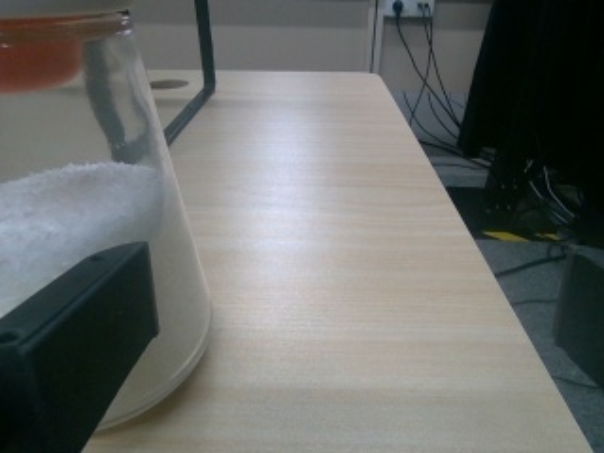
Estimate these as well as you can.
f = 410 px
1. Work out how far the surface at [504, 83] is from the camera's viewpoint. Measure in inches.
approximately 46.3 inches
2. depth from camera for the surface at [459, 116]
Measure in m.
approximately 1.586 metres
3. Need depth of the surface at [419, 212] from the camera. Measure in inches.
approximately 8.8 inches
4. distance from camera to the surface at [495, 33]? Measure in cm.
approximately 110.1 centimetres
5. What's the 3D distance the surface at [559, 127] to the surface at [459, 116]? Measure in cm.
approximately 42.5 centimetres
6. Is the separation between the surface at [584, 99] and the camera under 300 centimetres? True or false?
true
